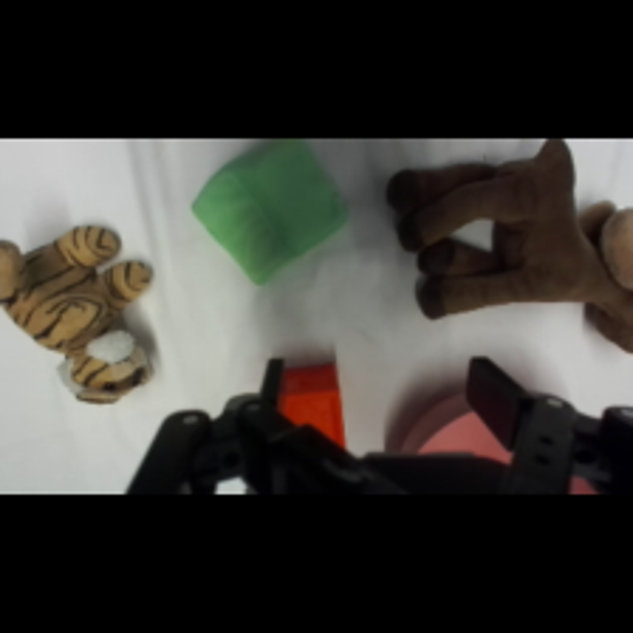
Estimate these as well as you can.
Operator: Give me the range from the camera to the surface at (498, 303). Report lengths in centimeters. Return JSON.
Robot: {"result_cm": 26.2}
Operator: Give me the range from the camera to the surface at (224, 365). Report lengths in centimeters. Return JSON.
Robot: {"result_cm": 31.0}
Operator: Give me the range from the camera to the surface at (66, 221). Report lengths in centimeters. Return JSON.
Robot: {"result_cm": 27.5}
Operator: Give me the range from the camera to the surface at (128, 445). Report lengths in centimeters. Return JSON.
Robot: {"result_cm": 32.9}
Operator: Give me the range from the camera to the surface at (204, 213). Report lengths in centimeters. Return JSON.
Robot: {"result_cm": 25.8}
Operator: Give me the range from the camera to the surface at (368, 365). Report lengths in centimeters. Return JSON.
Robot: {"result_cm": 31.2}
